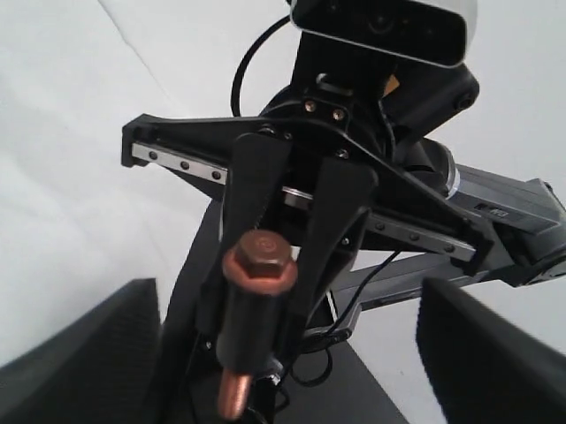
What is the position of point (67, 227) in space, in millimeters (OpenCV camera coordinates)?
(-210, 33, 427)

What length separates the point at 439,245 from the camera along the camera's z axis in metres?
0.196

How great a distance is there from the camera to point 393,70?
0.696 feet

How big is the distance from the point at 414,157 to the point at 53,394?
29.6 centimetres

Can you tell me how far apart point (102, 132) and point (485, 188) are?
0.434 m

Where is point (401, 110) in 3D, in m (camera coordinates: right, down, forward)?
(0.074, -0.051, 0.273)

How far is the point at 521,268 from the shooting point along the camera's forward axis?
0.445 meters

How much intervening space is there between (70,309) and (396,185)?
32.4 cm

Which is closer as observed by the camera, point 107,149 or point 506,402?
point 506,402

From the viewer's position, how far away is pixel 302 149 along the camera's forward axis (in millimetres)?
200

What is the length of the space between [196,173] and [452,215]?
0.401 ft

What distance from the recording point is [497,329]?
0.088m

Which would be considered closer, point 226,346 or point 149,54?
point 226,346

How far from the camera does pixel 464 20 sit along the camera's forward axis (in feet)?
0.565

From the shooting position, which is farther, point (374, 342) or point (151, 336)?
point (374, 342)

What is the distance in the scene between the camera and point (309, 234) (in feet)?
0.557

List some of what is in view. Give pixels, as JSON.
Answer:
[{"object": "bolt", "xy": [258, 260]}]

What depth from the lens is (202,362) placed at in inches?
19.67
